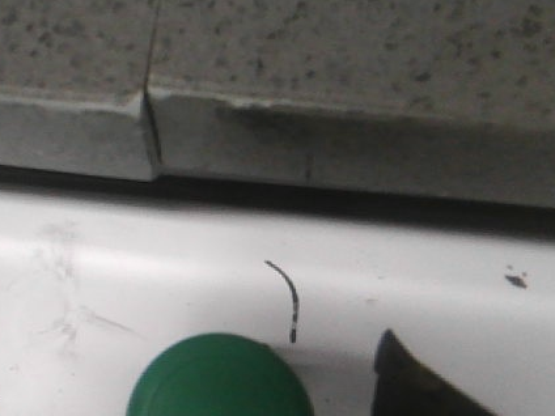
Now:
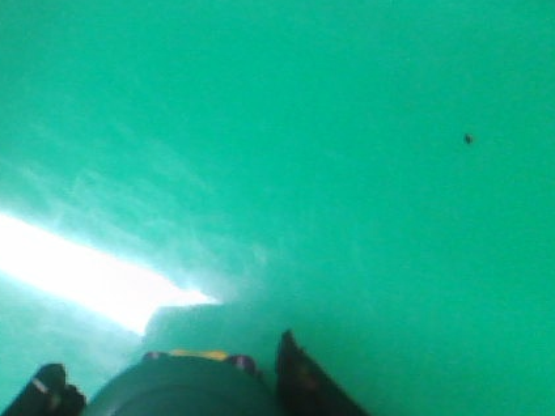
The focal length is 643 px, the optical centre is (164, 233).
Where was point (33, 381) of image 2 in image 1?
on the gripper
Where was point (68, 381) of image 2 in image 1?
on the gripper
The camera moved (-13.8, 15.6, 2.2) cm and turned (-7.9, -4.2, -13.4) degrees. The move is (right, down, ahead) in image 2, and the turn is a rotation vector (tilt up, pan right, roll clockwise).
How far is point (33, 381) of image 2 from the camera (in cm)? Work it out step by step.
Same point in image 1: it moves with the camera, so can't triangulate
Depth by eye: about 10.6 cm
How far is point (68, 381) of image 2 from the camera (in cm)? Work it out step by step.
Same point in image 1: it moves with the camera, so can't triangulate
Depth by eye: about 17.5 cm
